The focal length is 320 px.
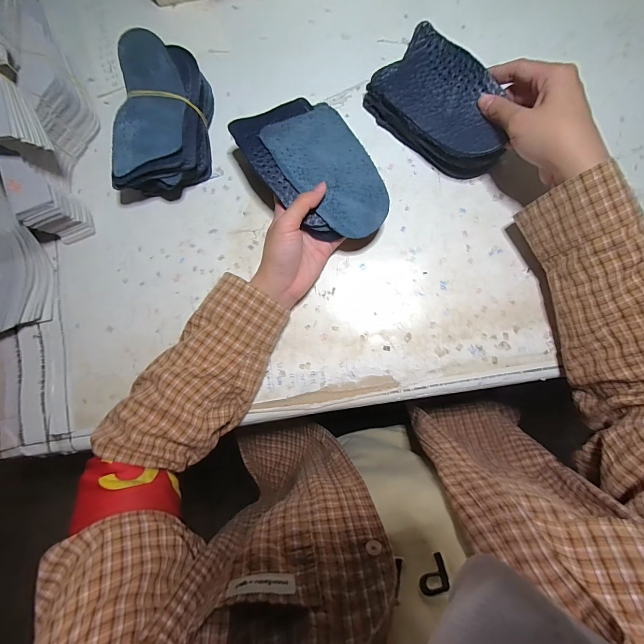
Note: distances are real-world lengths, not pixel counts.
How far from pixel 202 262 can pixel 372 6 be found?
36.2 centimetres

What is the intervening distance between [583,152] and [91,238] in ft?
1.623

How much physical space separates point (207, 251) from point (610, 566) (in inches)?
15.84

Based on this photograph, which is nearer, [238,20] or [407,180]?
[407,180]

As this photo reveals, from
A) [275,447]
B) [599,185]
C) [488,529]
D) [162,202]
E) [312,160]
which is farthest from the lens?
[275,447]

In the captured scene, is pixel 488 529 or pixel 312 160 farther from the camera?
pixel 312 160

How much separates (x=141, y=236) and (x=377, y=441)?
0.392 metres

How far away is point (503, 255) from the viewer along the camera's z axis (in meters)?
0.330

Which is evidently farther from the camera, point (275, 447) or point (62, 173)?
point (275, 447)

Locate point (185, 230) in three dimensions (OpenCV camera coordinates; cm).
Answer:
(-15.7, -10.6, 36.6)

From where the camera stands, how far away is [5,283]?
0.350m

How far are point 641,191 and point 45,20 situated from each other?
742 millimetres

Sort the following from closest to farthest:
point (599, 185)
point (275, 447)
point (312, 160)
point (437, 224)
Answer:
point (599, 185)
point (312, 160)
point (437, 224)
point (275, 447)

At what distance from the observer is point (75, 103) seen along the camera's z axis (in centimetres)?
36.3

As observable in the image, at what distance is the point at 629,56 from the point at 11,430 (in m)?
0.795

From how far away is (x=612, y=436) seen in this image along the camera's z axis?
0.255 meters

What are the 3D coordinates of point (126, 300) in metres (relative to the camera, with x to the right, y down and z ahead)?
(-0.225, -0.025, 0.366)

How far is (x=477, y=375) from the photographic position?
32.0cm

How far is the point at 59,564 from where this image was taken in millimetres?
225

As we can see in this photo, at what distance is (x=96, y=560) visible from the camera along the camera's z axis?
212mm

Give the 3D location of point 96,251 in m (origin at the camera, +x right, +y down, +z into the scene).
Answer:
(-0.268, -0.084, 0.378)

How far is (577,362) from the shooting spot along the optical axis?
29.3 cm

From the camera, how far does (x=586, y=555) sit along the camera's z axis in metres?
0.181
